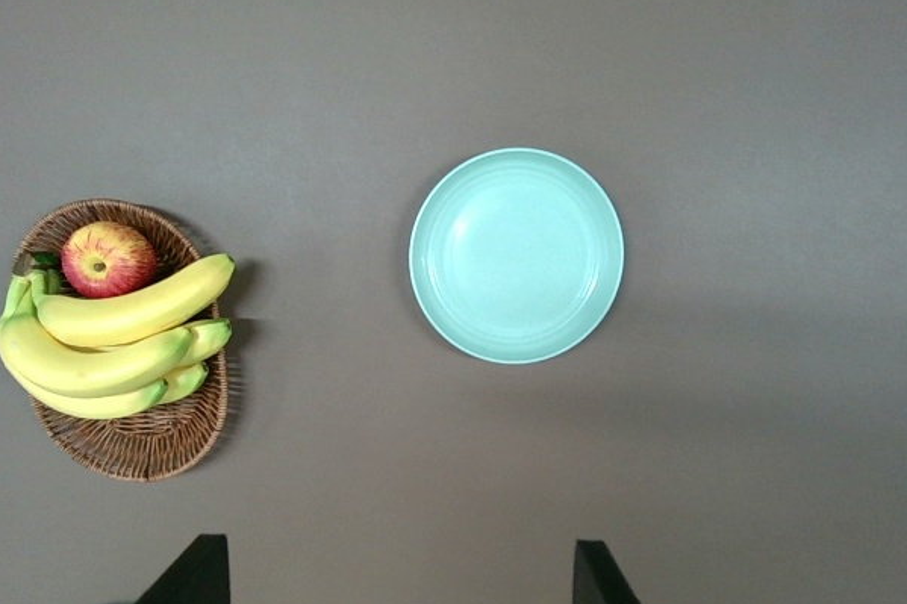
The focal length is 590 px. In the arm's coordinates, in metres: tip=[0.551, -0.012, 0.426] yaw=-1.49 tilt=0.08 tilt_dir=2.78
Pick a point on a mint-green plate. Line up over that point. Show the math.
Mint-green plate: at (517, 238)
Spot straight below the gripper: (444, 345)
Gap right in the image ~ 0.072 m
Gap up in the image ~ 0.104 m
Image right, in the arm's axes = (cos(yaw), sin(yaw)) = (cos(-1.49), sin(-1.49)) = (0.081, -0.997)
Image up, in the arm's axes = (-sin(yaw), cos(yaw)) = (0.997, 0.081)
Move = gap right * image right + gap up * image up = 0.072 * (0.081, -0.997) + 0.104 * (0.997, 0.081) = (0.110, -0.063) m
New position = tip + move = (0.551, -0.012) + (0.110, -0.063) = (0.661, -0.075) m
Distance to move = sqrt(0.110**2 + (-0.063)**2) = 0.127 m
Lined up before the move (within 0.02 m)? 0.127 >= 0.02, so no
